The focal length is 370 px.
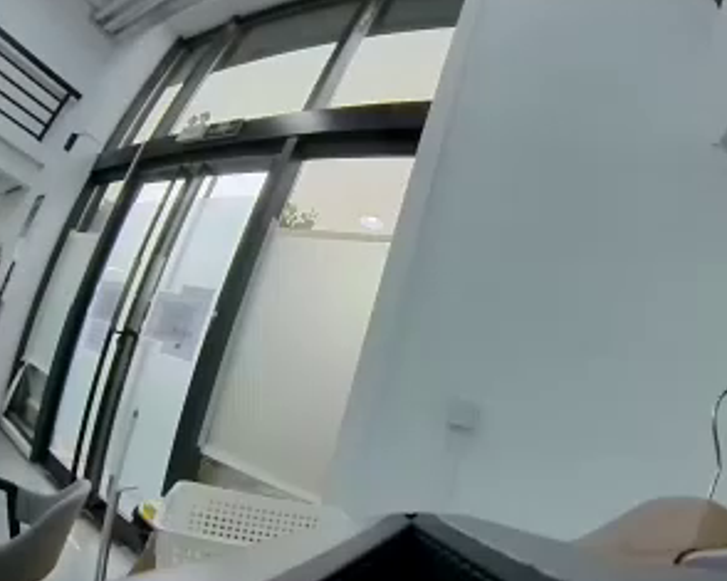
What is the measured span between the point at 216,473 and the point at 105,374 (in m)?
1.105

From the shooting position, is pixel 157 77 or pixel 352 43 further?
pixel 157 77

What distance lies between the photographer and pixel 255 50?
3330mm

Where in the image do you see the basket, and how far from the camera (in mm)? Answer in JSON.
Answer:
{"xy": [231, 513], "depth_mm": 685}

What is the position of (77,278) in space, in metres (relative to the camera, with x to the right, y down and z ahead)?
(-2.448, -0.160, 2.888)

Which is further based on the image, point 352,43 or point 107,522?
point 352,43

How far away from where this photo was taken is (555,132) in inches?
50.99

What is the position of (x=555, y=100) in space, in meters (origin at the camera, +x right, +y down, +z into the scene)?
(0.759, -0.807, 1.354)

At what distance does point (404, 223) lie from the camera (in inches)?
53.33

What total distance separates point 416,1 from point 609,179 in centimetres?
259.8

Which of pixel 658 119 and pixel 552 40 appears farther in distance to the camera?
pixel 552 40

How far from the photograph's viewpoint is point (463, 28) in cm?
171.9

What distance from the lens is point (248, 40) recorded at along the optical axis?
3.503m

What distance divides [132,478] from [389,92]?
281.4 centimetres

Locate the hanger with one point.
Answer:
(678, 522)

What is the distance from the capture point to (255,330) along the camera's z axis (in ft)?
6.262

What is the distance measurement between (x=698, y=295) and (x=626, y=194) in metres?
0.426

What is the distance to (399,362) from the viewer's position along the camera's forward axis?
1.175 meters

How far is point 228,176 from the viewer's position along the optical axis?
8.121 ft
